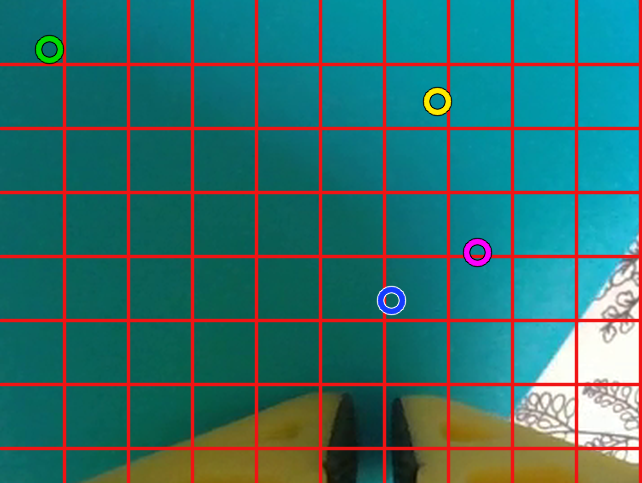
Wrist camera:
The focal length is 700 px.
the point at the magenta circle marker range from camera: 92 mm
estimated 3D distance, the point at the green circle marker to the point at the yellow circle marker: 46 mm
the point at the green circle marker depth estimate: 78 mm
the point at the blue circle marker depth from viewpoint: 93 mm
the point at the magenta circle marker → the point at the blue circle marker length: 13 mm
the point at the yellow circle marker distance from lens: 85 mm
